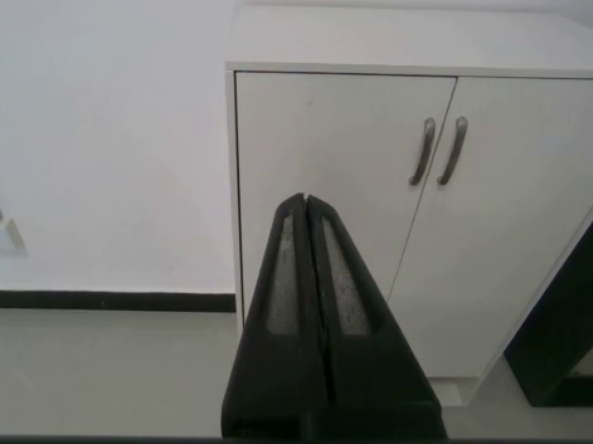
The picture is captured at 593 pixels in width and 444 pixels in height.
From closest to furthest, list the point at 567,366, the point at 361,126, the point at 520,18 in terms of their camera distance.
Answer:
1. the point at 361,126
2. the point at 520,18
3. the point at 567,366

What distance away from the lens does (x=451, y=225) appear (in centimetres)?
56.3

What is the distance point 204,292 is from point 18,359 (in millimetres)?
446

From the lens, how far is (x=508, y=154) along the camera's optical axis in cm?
49.9

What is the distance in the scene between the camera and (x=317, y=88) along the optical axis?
42.4 centimetres

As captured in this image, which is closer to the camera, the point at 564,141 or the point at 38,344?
the point at 564,141

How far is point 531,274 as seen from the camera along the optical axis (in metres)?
0.635

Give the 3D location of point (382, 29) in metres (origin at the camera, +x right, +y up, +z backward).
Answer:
(0.105, 0.239, -0.523)

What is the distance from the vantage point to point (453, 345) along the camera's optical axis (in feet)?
2.450

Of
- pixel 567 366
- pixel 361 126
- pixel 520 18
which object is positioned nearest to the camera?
pixel 361 126

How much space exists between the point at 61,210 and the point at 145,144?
10.07 inches

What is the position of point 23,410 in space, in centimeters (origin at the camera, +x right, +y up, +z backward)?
(-57.2, -39.6, -82.6)

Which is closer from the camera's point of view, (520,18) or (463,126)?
(463,126)

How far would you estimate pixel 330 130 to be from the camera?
1.495ft

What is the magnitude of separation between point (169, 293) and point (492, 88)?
80.3cm

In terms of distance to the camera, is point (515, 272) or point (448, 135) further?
point (515, 272)

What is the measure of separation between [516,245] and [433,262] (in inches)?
4.47

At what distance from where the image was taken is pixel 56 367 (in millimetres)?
895

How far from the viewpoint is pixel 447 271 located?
62.0cm

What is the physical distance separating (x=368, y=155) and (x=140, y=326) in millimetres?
757

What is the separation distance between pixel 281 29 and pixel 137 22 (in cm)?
26.3

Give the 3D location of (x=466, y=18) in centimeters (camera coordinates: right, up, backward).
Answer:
(23.8, 28.7, -59.9)

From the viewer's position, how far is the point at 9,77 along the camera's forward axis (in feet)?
2.158
